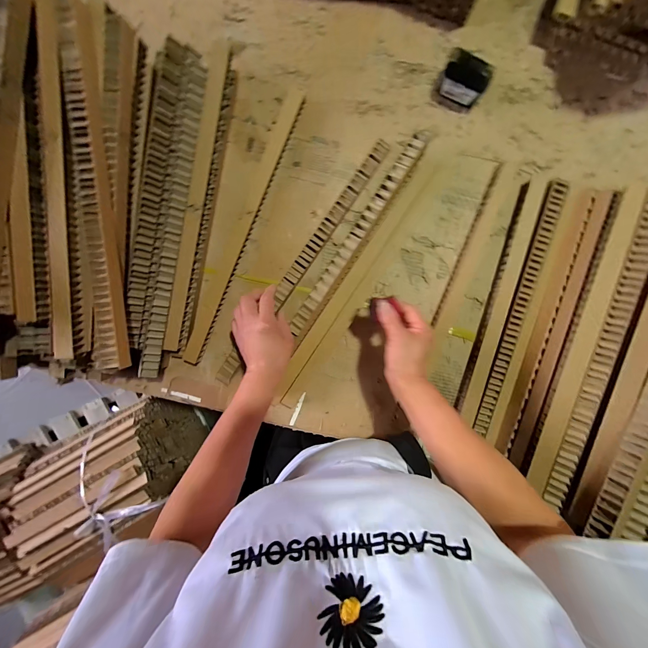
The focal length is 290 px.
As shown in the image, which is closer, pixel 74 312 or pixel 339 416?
pixel 74 312

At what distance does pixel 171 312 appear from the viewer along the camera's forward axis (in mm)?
473

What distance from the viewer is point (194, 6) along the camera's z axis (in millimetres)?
503

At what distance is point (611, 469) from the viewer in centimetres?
38.1

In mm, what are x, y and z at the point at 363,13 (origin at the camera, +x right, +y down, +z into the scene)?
(67, -533, 491)

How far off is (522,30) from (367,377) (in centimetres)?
67.0

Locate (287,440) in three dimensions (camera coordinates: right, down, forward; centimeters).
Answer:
(-8.3, 26.4, 64.7)

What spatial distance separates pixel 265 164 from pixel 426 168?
284 mm

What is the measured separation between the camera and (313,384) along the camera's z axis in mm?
526

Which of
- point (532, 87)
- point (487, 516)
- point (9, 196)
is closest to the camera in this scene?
point (487, 516)

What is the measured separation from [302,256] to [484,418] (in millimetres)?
432

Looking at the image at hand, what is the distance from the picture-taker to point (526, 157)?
507mm

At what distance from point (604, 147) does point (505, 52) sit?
0.24 meters

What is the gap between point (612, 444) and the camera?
1.273 ft

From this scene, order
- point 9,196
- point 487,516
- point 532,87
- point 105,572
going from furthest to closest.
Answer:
point 532,87
point 9,196
point 487,516
point 105,572

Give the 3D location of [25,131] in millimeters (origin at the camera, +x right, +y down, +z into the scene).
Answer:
(-410, -265, 392)

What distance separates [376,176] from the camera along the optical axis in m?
0.51

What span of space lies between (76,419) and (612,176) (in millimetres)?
1727

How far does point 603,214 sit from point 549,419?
325mm

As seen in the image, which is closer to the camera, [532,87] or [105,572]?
[105,572]

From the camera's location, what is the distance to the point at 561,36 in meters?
0.49

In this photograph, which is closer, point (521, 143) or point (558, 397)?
point (558, 397)

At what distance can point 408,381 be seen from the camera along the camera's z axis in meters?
0.39
